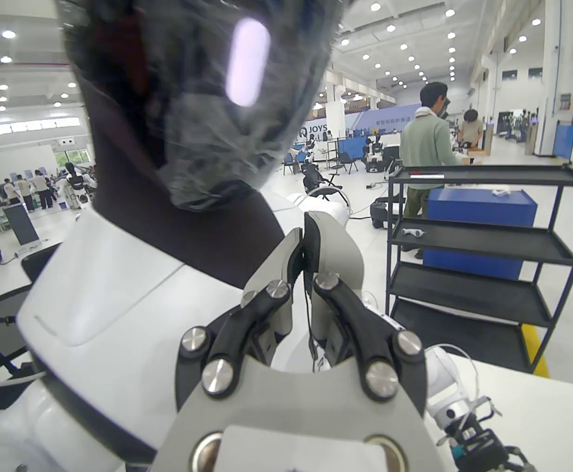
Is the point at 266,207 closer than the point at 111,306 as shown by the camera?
No

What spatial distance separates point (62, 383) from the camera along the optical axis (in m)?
0.130

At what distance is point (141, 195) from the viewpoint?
0.495 feet

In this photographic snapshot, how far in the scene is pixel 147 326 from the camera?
0.474ft

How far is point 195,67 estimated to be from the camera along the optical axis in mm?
91

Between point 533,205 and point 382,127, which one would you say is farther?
point 382,127

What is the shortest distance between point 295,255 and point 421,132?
2.189 m

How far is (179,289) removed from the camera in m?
0.157

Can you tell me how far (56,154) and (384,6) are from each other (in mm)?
7190

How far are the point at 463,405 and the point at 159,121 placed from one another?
0.511 m

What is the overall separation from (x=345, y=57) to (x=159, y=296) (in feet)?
21.816

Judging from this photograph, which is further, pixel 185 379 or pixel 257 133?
pixel 257 133

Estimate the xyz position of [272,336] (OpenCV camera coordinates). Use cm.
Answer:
(-0.5, 3.8, 8.5)

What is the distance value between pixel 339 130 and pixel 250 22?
5.730 meters

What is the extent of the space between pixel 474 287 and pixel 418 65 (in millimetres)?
6303

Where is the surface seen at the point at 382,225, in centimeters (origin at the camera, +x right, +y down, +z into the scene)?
(127.1, -14.0, 288.0)

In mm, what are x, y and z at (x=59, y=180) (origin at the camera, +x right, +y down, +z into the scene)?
(-4612, -1131, 4290)

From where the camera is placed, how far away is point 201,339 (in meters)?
0.074

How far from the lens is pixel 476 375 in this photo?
0.576 metres

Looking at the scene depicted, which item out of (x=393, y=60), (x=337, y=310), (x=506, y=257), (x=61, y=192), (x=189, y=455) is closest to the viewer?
(x=189, y=455)

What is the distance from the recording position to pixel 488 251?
3.330 ft

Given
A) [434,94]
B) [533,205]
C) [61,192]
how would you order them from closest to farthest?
1. [533,205]
2. [434,94]
3. [61,192]

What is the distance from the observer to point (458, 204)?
1.518 metres
